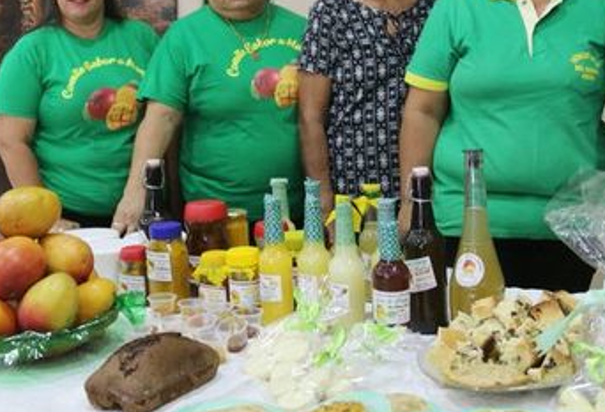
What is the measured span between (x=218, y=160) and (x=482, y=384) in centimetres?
145

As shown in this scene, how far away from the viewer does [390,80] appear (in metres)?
2.32

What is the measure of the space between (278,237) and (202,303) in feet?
0.52

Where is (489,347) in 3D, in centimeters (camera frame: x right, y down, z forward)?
(24, 18, 117)

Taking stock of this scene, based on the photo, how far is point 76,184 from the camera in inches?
102

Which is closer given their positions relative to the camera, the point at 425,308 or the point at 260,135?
the point at 425,308

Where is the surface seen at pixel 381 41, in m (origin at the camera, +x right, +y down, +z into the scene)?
(0.20, -0.42, 2.32)

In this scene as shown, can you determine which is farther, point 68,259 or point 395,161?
point 395,161

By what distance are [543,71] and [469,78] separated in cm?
16

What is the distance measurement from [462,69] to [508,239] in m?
0.41

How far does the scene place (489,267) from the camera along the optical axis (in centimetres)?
136

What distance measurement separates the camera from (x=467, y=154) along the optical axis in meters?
1.33

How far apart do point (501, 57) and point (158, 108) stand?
3.02 feet

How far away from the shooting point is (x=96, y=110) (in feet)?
8.28

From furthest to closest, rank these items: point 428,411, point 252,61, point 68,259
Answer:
point 252,61
point 68,259
point 428,411

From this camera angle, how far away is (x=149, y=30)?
267 cm

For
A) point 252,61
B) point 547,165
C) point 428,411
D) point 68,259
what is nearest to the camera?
point 428,411

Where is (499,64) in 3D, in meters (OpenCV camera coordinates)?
(0.44, -0.32, 2.04)

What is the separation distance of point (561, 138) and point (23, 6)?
8.32 feet

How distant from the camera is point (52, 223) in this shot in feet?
4.52

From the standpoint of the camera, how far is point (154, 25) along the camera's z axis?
11.3 ft

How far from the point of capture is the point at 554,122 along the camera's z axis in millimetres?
2029

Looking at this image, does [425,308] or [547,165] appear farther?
[547,165]
